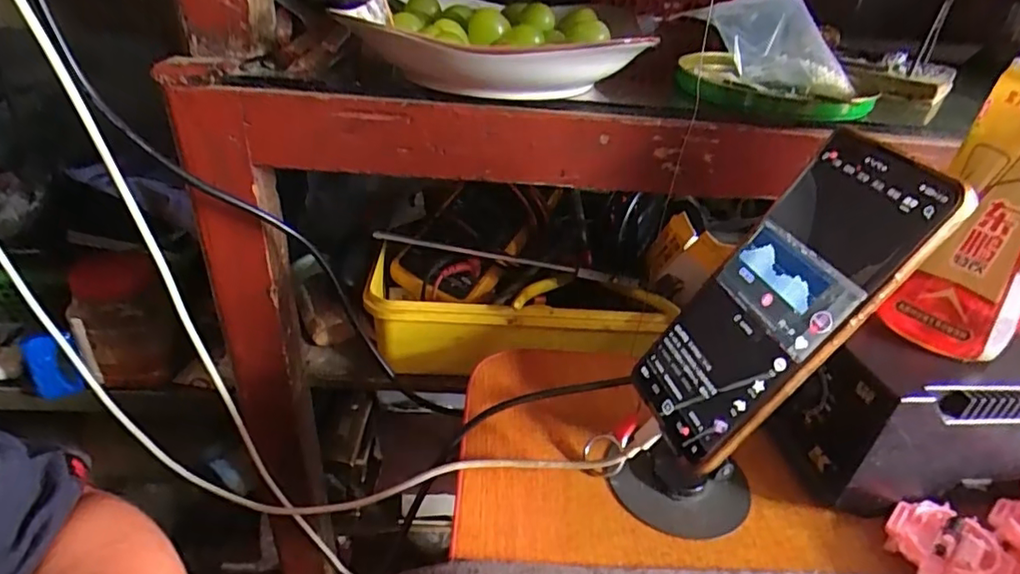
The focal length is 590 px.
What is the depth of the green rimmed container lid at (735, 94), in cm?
40.9
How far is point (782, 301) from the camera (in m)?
0.275
